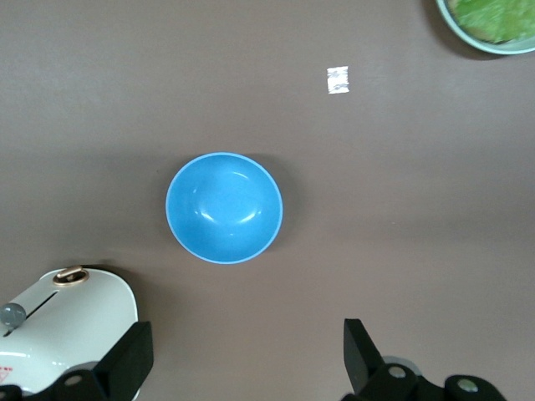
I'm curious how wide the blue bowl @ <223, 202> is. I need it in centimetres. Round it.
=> ~14 cm
